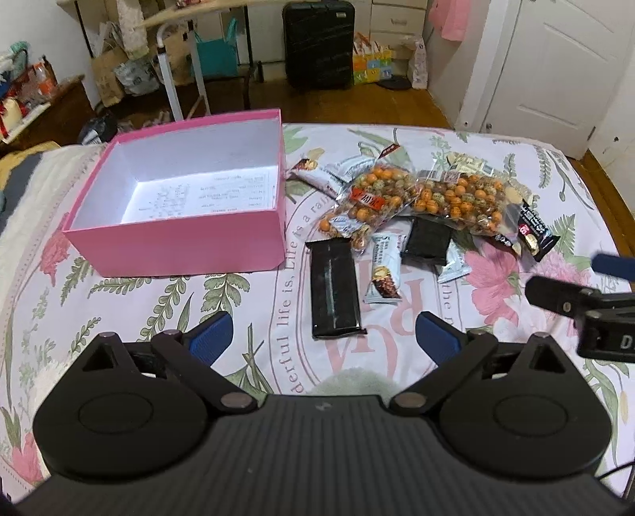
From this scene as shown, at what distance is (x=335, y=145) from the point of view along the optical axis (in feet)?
1.700

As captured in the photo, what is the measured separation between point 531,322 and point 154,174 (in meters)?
0.636

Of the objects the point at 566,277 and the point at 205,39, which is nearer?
the point at 566,277

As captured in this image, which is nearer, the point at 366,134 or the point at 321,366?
the point at 321,366

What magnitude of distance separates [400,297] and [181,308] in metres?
0.268

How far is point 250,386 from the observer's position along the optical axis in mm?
286

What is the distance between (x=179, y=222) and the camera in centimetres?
27.7

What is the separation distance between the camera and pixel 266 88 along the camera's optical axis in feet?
5.030

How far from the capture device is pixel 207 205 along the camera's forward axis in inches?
17.09

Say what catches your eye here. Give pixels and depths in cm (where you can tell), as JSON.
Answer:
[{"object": "folding table leg", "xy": [168, 75], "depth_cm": 78.5}, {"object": "wooden floor", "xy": [416, 102], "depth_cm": 148.9}, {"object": "white door", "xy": [555, 67]}, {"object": "open pink box", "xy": [178, 241], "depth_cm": 30.4}, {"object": "smaller black packet", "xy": [426, 239], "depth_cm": 36.4}, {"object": "white snack bar", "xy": [382, 270], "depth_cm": 34.7}]

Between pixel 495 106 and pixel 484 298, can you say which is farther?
pixel 495 106

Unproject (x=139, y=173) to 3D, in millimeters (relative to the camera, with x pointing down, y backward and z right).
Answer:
(-130, -446, -325)

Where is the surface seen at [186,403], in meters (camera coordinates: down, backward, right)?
(0.035, -0.055, -0.030)

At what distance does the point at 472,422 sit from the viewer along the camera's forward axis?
48 millimetres

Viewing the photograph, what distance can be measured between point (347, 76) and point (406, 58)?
1.506 ft

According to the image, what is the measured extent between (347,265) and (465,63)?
1336mm

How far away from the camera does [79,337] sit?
0.294 metres

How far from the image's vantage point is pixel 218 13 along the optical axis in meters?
1.238
